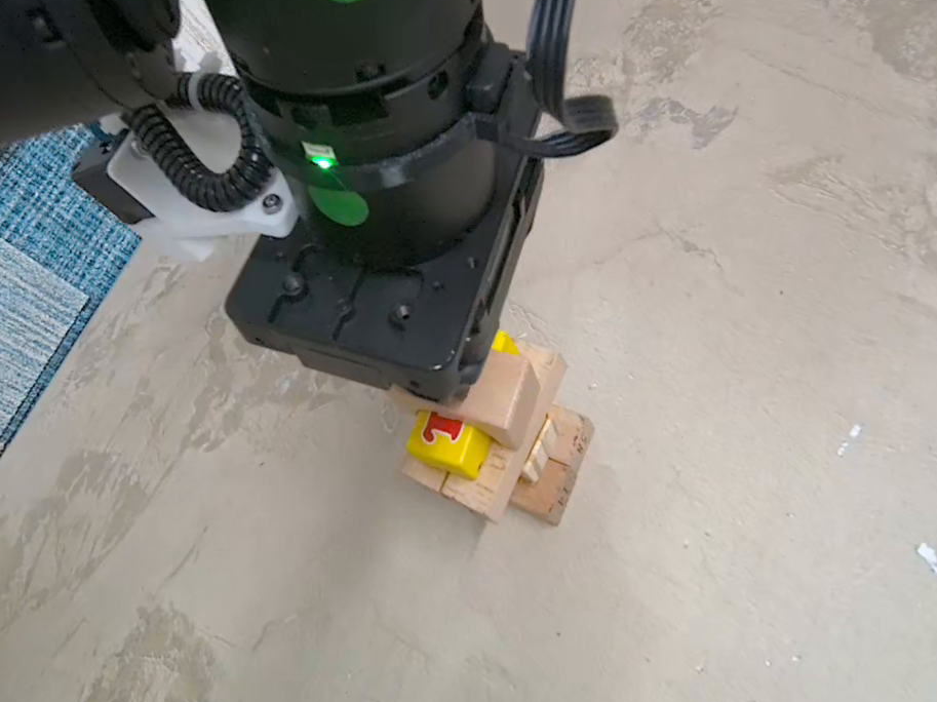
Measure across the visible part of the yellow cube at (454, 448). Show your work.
Real size ≈ 3.3 cm
Edges: (413, 429), (484, 462)
Apparent size = sqrt((484 - 413)^2 + (462 - 429)^2) = 78 px
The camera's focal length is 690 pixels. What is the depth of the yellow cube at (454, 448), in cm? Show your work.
Distance = focal length * real size / apparent size = 690 * 3.3 / 78 = 29.2 cm
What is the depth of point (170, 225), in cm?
22.3
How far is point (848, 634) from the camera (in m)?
0.264
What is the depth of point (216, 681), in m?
0.369
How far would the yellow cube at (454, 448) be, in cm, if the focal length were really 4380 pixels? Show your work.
Distance = focal length * real size / apparent size = 4380 * 3.3 / 78 = 185.3 cm
